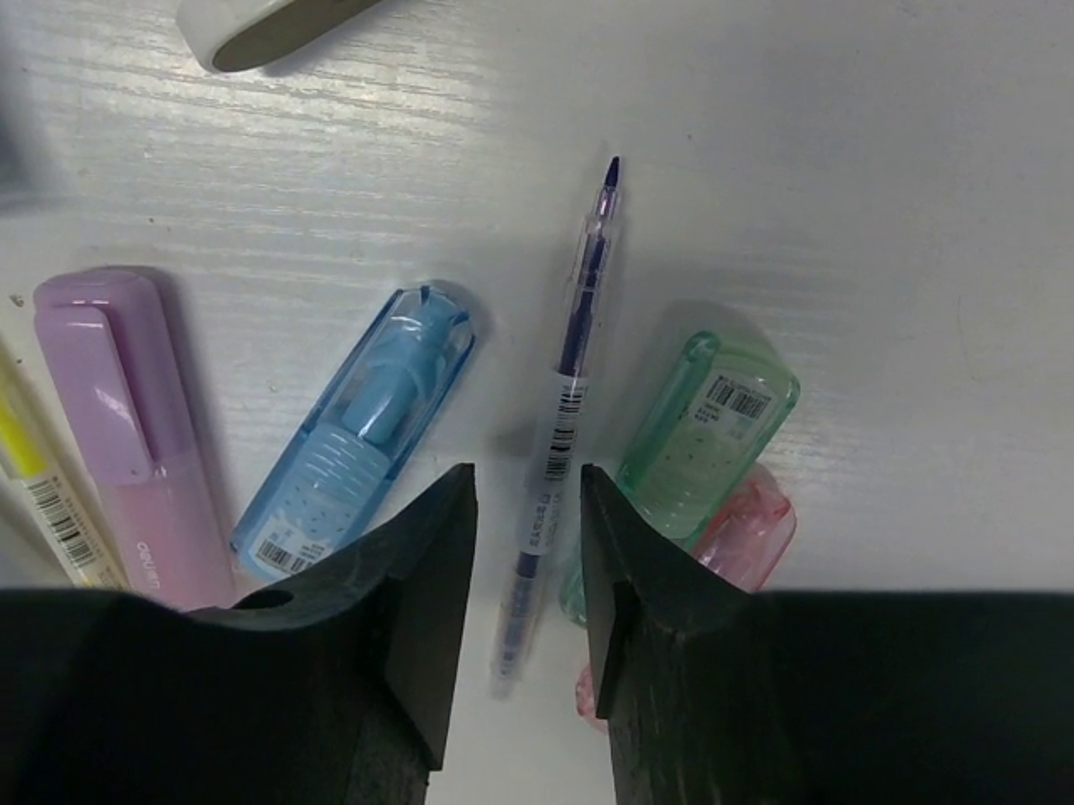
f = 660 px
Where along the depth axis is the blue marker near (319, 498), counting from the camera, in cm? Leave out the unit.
15.0
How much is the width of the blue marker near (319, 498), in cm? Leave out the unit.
2.3
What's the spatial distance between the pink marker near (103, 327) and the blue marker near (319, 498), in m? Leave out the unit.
0.056
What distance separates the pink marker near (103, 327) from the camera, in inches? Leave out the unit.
5.1
